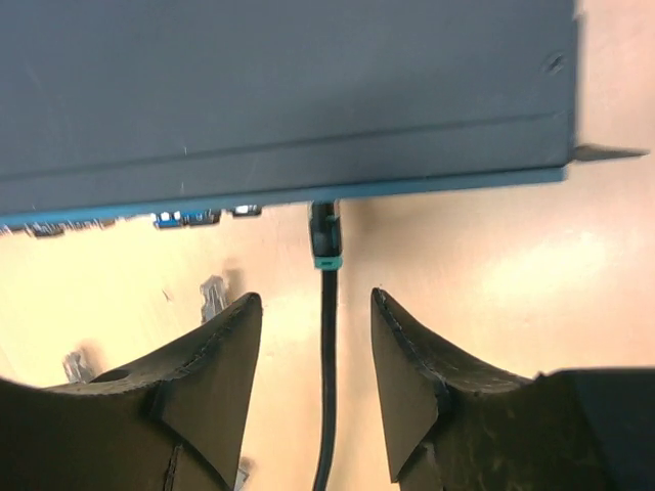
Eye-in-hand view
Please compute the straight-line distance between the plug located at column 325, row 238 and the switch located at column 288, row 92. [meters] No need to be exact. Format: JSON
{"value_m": 0.05}
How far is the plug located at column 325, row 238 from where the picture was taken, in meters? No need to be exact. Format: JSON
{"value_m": 0.15}
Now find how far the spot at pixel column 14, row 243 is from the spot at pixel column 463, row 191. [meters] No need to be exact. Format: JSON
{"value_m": 0.25}
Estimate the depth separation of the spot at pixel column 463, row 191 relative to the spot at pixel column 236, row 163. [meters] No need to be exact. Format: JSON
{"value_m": 0.03}
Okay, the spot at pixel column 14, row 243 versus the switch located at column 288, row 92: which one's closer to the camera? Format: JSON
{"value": "switch located at column 288, row 92"}
